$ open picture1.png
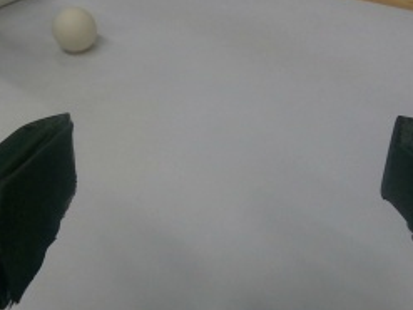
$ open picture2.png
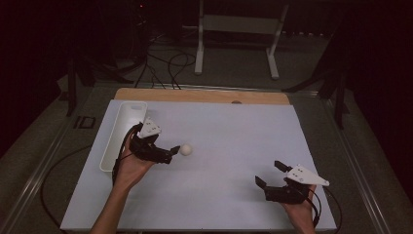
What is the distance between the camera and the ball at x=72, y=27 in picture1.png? approx. 31.5 centimetres
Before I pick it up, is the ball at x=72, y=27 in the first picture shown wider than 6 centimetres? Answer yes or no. no
